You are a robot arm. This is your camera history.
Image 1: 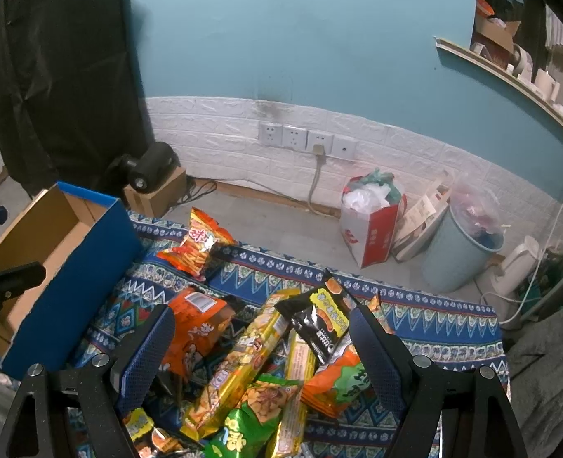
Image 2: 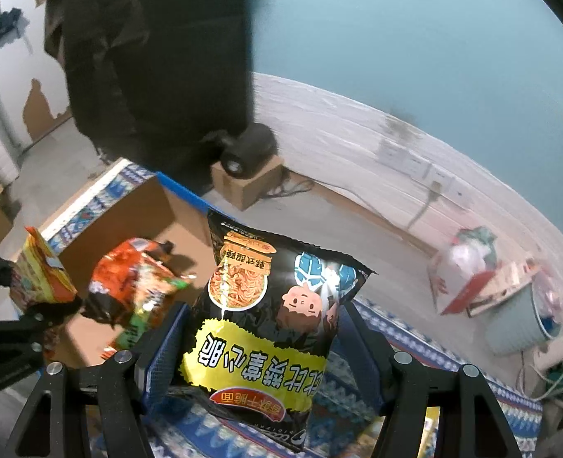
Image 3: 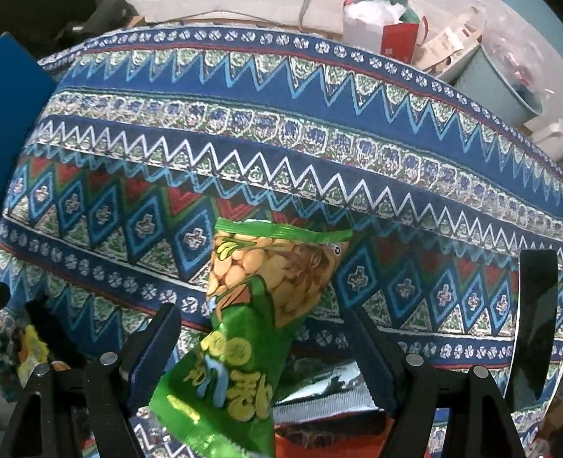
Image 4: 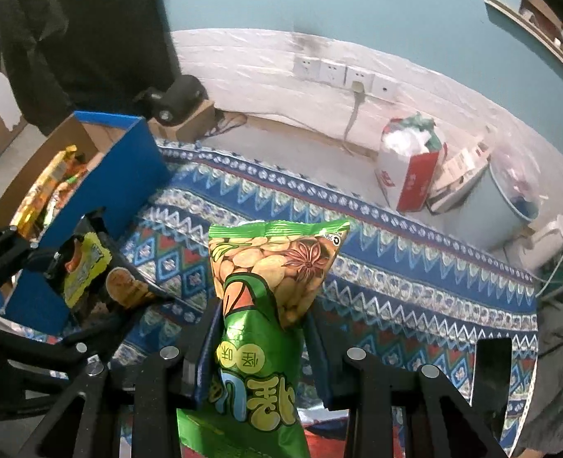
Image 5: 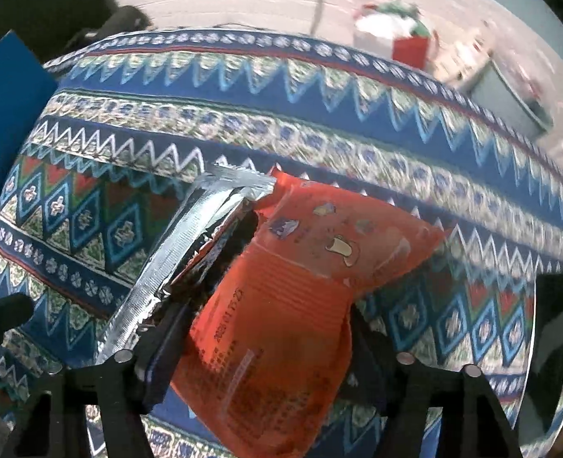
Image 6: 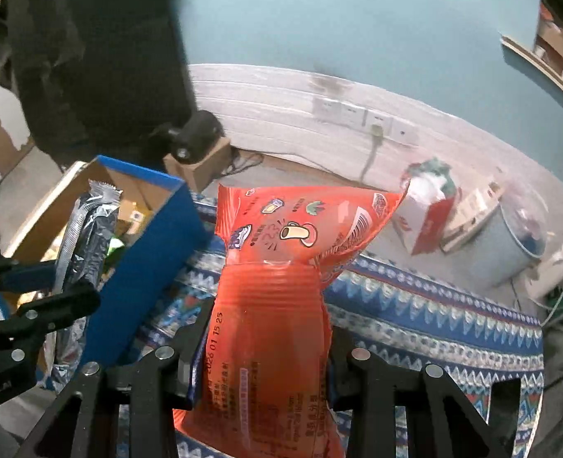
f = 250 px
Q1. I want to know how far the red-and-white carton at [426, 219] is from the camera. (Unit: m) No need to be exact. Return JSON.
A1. {"answer_m": 0.63}

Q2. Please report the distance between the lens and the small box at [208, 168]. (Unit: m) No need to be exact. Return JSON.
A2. {"answer_m": 0.94}

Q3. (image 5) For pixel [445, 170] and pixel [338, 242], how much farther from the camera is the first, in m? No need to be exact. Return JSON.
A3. {"answer_m": 0.06}

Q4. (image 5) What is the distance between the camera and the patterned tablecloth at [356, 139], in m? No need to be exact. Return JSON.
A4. {"answer_m": 0.16}

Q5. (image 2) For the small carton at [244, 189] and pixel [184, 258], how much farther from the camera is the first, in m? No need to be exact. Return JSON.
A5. {"answer_m": 0.50}

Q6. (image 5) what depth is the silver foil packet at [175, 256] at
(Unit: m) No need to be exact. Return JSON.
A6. {"answer_m": 0.10}

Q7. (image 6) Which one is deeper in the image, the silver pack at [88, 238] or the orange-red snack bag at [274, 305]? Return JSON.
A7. {"answer": "silver pack"}

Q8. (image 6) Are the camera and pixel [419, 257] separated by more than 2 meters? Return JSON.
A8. {"answer": false}

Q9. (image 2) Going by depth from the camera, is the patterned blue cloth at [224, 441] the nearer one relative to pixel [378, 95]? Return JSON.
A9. {"answer": true}

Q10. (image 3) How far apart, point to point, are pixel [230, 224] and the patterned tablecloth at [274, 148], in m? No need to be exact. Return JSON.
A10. {"answer_m": 0.06}

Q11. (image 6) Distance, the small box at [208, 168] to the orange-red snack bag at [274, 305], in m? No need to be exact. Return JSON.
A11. {"answer_m": 0.94}

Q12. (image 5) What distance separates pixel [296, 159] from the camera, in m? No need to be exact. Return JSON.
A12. {"answer_m": 0.16}

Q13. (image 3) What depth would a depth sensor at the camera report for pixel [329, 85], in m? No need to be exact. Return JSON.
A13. {"answer_m": 0.17}

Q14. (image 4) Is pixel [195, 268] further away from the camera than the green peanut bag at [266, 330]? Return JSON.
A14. {"answer": true}

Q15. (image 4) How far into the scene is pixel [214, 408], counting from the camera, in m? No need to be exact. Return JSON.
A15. {"answer_m": 0.08}

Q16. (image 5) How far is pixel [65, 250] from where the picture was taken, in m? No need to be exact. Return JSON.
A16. {"answer_m": 0.13}

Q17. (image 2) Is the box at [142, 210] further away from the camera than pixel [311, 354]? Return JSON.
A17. {"answer": true}

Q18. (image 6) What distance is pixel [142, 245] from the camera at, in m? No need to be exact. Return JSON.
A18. {"answer_m": 0.25}

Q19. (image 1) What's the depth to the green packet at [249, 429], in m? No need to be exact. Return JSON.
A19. {"answer_m": 0.19}

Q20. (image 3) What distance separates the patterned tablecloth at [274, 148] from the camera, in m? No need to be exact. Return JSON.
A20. {"answer_m": 0.17}

